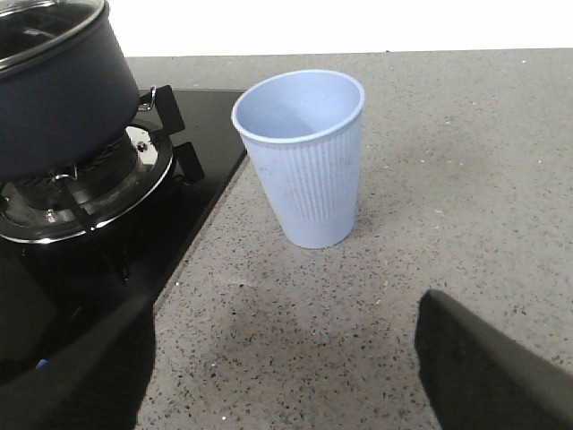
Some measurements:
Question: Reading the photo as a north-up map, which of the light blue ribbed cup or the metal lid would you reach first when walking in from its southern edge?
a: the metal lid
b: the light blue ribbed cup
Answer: b

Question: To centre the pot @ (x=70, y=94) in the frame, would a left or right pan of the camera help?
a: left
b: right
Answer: a

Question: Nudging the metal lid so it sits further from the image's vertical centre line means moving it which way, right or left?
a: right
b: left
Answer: b

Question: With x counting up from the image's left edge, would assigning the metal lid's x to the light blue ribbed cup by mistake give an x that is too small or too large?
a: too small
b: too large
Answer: a

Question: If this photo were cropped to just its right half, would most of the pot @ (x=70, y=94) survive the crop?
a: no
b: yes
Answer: a

